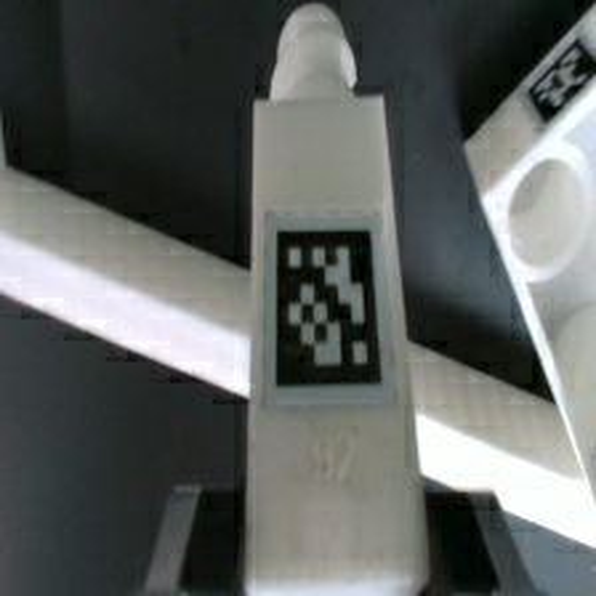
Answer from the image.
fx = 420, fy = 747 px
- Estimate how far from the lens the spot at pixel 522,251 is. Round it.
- 0.17m
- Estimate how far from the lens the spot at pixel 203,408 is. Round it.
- 0.25m
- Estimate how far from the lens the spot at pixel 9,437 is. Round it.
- 0.28m
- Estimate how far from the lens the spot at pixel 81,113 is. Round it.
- 0.20m
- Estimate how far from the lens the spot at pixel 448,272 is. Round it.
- 0.20m
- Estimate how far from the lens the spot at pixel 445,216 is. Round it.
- 0.19m
